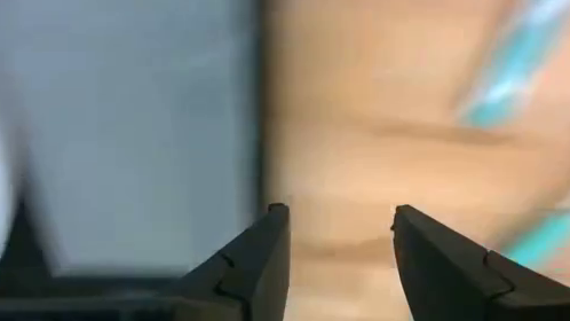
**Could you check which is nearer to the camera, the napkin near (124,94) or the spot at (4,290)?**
the napkin near (124,94)

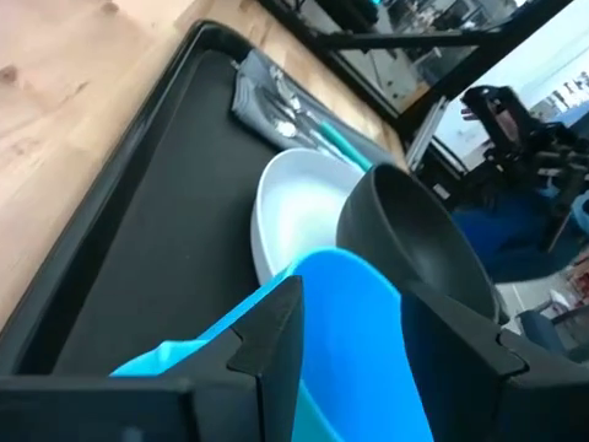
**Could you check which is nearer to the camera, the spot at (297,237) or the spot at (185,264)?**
the spot at (185,264)

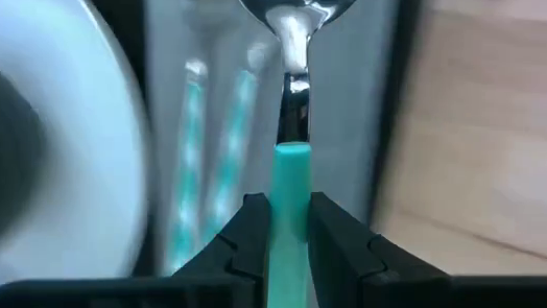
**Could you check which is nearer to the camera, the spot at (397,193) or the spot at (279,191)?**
the spot at (279,191)

